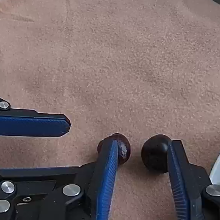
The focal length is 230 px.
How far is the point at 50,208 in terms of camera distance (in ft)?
0.241

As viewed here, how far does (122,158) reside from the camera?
16.4cm

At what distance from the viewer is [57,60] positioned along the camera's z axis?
0.228 meters

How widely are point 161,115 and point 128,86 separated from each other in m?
0.042

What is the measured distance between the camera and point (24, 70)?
0.228 m

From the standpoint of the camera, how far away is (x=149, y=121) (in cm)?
18.9

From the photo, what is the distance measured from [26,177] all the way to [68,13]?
0.713 ft

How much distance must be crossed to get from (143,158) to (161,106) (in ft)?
0.172

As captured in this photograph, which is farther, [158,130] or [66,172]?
[158,130]

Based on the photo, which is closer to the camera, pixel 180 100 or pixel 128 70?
pixel 180 100

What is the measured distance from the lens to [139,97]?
201 mm

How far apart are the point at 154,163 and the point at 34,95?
12.6 cm

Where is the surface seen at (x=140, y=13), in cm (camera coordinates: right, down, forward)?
(3.4, -11.3, 25.3)

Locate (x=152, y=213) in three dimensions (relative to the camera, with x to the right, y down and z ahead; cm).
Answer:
(2.8, 7.5, 15.4)

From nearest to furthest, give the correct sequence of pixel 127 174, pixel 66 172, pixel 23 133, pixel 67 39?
pixel 66 172, pixel 23 133, pixel 127 174, pixel 67 39

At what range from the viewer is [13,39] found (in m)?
0.255

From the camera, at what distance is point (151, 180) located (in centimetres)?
16.6

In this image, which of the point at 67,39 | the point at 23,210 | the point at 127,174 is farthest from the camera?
the point at 67,39

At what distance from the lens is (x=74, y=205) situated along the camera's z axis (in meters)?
0.078

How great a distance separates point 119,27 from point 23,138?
0.152 metres

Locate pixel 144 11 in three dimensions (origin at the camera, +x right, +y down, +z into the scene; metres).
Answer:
(0.039, -0.115, 0.254)

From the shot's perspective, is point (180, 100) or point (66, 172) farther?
point (180, 100)

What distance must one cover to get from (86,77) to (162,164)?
4.25 inches
